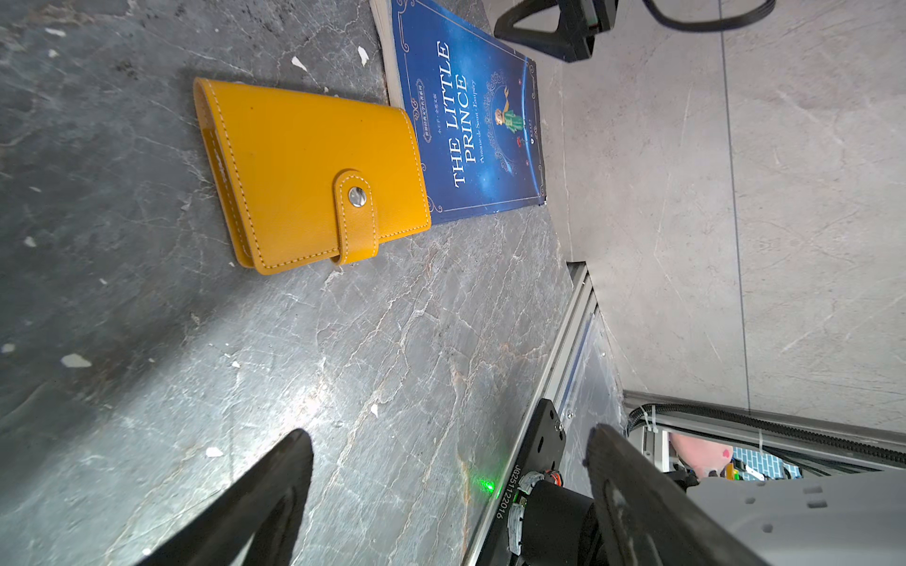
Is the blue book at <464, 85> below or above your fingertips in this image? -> Above.
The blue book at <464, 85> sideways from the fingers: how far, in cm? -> Right 1.3 cm.
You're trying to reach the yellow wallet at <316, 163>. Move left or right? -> Left.
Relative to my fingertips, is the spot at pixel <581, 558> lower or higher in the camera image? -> Lower.
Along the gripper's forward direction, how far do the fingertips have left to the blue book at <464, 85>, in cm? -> About 23.3 cm.
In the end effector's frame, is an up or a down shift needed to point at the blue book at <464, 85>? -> Up.
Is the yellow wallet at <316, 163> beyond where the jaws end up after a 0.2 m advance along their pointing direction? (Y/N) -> N.
